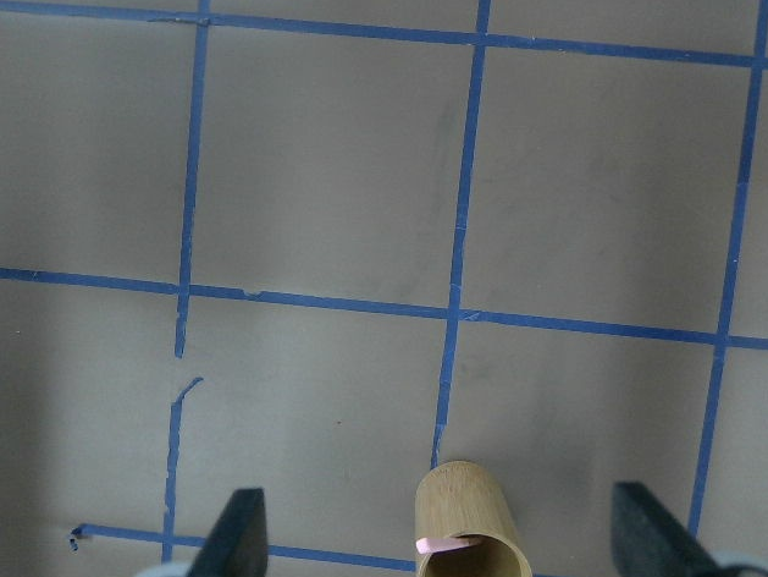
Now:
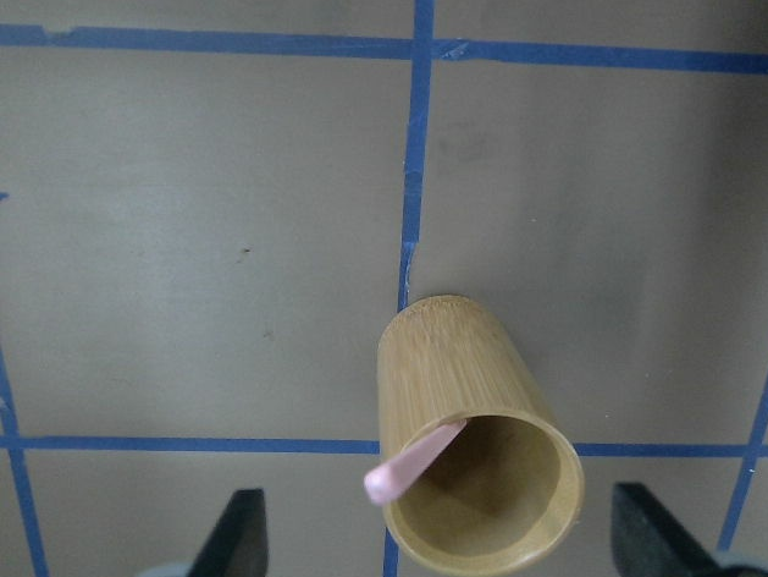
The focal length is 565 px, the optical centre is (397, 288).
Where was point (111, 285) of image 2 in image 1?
[253, 438]
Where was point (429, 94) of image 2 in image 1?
[456, 338]
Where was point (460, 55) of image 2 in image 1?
[475, 319]
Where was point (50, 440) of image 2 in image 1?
[191, 540]
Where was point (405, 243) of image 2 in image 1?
[438, 425]
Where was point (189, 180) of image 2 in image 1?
[311, 378]
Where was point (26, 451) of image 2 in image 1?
[174, 547]
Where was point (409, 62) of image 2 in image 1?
[445, 321]
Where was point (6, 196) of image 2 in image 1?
[202, 379]
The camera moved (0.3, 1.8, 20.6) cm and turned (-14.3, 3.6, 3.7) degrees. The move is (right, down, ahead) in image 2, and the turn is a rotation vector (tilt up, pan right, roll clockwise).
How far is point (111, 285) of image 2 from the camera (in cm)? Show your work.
Match in image 1: (253, 438)
Lens distortion: small
Corrected for the turn = (253, 438) rotated by (14.3, -3.6, -3.7) degrees = (226, 305)
Disparity in x = 226 - 111 = 115 px
Pixels from centre = 226 - 397 = -171 px
Depth = (focal length × move right - pixels from centre × move ahead) / disparity = (565 × 0.3 - (-171) × 20.6) / 115 = (169.5 - (-3522.6)) / 115 = 3692.1 / 115 = 32.1 cm
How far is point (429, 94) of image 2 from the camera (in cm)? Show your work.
Match in image 1: (456, 338)
Lens distortion: small
Corrected for the turn = (456, 338) rotated by (14.3, -3.6, -3.7) degrees = (419, 193)
Disparity in y = 193 - 94 = 99 px
Pixels from centre = 193 - 288 = -95 px
Depth = (focal length × move down - pixels from centre × move ahead) / disparity = (565 × 1.8 - (-95) × 20.6) / 99 = (1017 - (-1957)) / 99 = 2974 / 99 = 30.0 cm
